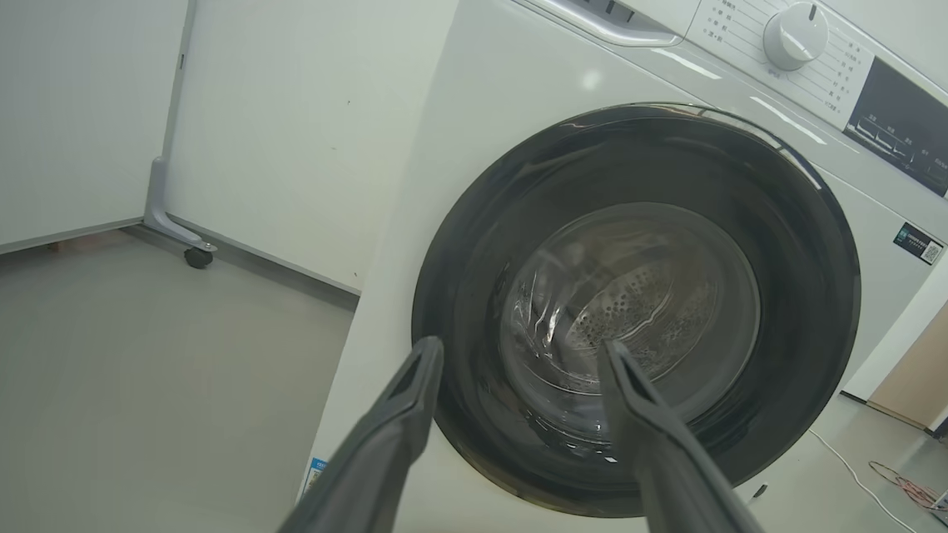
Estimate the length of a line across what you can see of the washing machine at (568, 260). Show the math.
Actual span ≈ 56.8 cm
Edge pixels: (396, 203), (864, 359)
Span in the image = sqrt((864 - 396)^2 + (359 - 203)^2) = 493 px
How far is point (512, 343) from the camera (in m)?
0.484
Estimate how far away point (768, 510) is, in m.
1.156
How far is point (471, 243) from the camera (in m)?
0.406
